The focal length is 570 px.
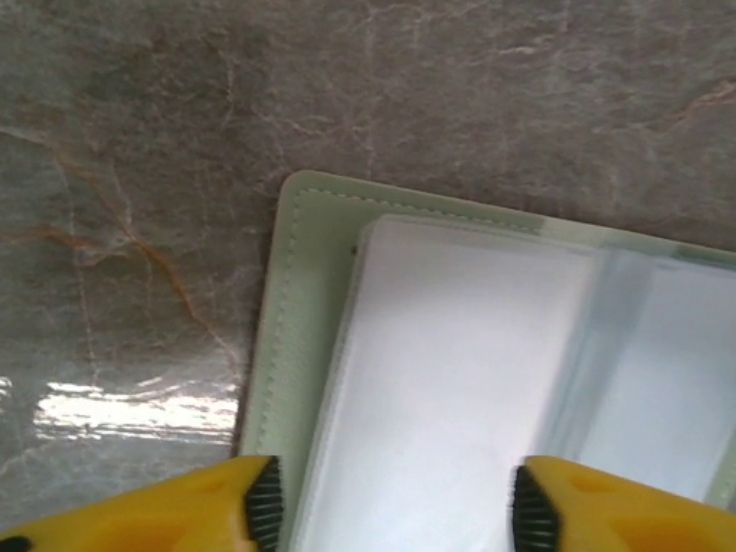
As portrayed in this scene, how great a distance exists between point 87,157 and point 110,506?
0.058 m

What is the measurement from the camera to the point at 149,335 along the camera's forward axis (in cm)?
11.2

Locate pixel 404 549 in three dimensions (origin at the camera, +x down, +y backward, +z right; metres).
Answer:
(0.068, -0.140, 0.009)

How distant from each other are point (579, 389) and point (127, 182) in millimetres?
113

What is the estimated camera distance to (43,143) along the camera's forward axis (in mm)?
97

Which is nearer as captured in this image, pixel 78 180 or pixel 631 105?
pixel 78 180

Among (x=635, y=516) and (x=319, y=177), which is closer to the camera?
(x=635, y=516)

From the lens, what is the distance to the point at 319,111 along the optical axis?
10.8 cm

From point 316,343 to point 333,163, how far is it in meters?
0.038

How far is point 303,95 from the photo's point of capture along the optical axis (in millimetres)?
106

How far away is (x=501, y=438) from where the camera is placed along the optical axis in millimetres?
138

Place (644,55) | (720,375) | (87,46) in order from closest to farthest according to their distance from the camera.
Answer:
(87,46), (644,55), (720,375)

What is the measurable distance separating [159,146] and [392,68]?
46 millimetres

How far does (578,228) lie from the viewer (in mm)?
130

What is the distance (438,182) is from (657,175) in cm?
5.9

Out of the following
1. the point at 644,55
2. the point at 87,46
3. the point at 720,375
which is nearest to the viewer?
the point at 87,46

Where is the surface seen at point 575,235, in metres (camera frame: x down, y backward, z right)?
(-0.009, -0.129, 0.048)

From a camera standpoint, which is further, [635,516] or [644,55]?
[644,55]

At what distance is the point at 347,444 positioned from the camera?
0.126 meters

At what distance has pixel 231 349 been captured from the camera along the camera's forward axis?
0.387 ft

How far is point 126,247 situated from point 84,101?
2.6 centimetres

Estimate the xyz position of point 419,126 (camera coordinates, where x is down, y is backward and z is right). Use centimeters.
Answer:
(-3.0, -11.5, 1.1)

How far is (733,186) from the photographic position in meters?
0.145
